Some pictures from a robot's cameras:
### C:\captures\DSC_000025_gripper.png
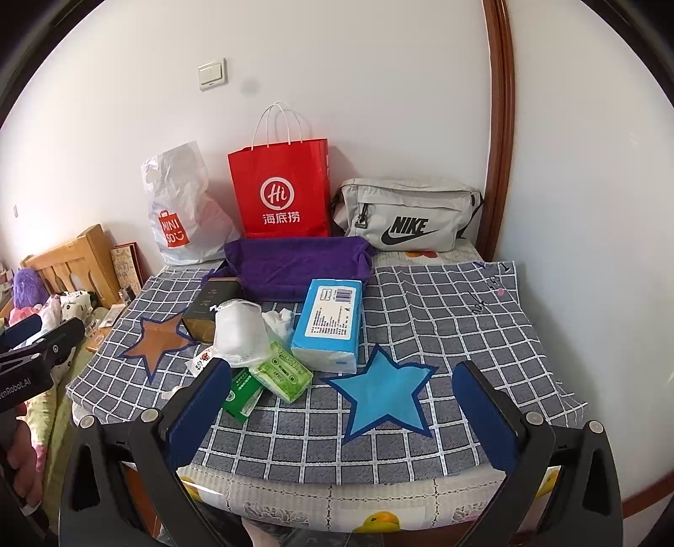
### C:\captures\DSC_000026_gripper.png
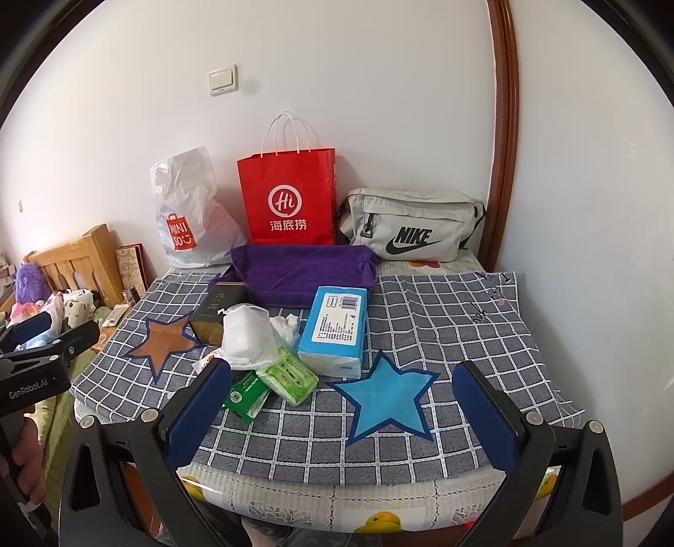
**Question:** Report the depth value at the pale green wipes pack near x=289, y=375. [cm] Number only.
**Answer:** 33.5

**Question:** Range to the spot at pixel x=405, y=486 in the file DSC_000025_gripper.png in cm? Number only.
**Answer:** 23.0

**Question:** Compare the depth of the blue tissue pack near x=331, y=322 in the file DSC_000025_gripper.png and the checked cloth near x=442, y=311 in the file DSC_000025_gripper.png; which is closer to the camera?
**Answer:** blue tissue pack

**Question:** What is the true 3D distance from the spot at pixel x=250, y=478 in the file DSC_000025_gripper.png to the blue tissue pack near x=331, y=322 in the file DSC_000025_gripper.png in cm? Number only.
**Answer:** 24.9

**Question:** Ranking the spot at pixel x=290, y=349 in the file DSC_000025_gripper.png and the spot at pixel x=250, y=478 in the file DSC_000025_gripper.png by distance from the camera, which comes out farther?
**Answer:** spot at pixel x=290, y=349 in the file DSC_000025_gripper.png

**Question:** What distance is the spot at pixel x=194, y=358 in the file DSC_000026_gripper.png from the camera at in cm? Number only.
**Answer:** 40.5

